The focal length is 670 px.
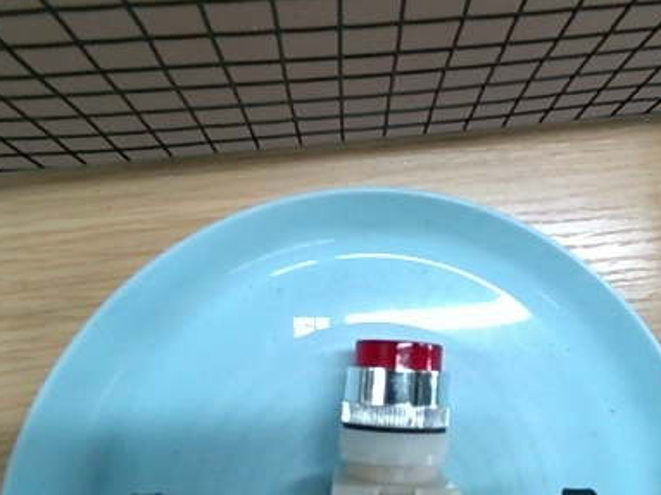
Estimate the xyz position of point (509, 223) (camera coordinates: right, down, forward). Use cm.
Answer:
(5.2, -0.7, 18.8)

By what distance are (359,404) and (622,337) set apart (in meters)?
0.080

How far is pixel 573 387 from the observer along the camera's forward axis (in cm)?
19.2

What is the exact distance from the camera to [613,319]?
7.36 inches

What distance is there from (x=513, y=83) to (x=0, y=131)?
0.133 m

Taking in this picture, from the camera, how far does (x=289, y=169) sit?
8.13 inches

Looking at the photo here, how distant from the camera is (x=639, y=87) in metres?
0.186

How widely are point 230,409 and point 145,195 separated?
0.222 ft

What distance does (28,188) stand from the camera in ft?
0.674

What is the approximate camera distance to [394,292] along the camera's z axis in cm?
19.7

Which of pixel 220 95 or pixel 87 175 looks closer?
pixel 220 95

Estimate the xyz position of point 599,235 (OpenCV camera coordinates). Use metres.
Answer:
(0.085, -0.004, 0.203)

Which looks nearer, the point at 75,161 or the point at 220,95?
the point at 220,95

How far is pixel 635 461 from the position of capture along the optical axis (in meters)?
0.186

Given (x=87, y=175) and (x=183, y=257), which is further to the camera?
(x=87, y=175)

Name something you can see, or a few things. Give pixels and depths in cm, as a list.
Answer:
- plate [195,387]: 19.2 cm
- red button [394,488]: 16.1 cm

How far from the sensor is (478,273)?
0.197 meters

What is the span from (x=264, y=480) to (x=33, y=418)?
6.1 cm
